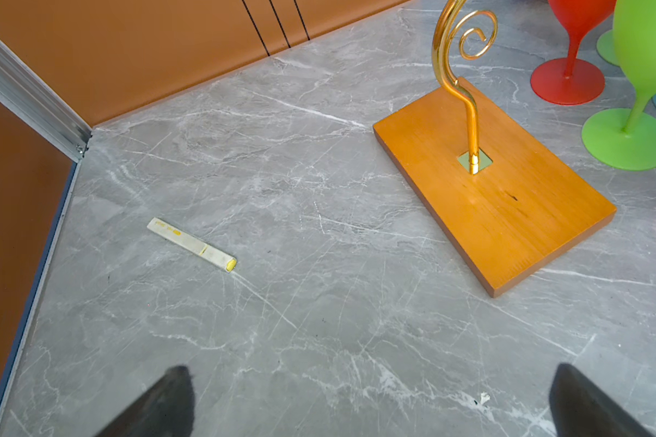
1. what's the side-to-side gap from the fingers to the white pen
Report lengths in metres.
left by 0.186 m
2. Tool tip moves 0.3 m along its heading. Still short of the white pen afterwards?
nope
